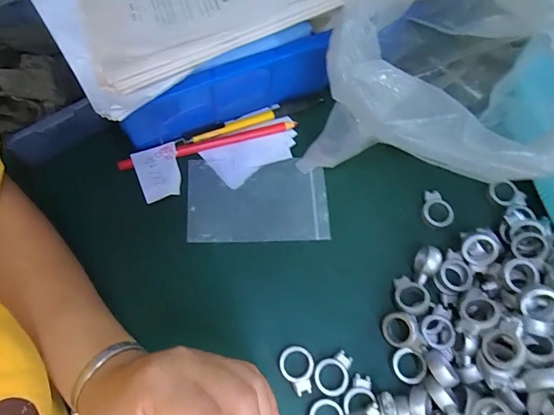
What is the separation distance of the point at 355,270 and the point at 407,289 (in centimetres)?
4.4

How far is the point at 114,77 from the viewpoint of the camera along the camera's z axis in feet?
0.968

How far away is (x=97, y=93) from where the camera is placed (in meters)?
0.300

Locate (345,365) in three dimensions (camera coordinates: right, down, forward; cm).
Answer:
(5.3, 12.2, 32.5)

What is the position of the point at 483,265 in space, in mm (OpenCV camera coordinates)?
(166, 47, 344)

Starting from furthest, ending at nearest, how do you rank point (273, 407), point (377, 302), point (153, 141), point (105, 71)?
point (153, 141)
point (377, 302)
point (105, 71)
point (273, 407)

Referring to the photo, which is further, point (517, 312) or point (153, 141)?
point (153, 141)

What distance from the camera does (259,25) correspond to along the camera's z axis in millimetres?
295

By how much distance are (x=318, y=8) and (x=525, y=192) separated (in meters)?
0.248

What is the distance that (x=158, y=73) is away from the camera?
0.294 metres

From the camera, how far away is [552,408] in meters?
0.288

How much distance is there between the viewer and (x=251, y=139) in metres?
0.397

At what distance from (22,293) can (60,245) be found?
0.194 ft

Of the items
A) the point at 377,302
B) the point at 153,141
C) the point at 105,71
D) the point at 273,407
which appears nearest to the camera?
the point at 273,407

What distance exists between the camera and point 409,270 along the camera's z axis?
1.179ft

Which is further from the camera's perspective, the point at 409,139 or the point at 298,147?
the point at 298,147

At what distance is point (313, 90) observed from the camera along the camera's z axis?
0.398 metres

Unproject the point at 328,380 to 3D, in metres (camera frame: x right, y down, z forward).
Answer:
(0.039, 0.131, 0.319)

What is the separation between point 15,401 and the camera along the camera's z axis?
21.3 centimetres

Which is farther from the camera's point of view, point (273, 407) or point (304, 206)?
point (304, 206)

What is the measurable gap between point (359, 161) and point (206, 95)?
16.0 cm

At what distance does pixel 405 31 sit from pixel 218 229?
0.229 meters
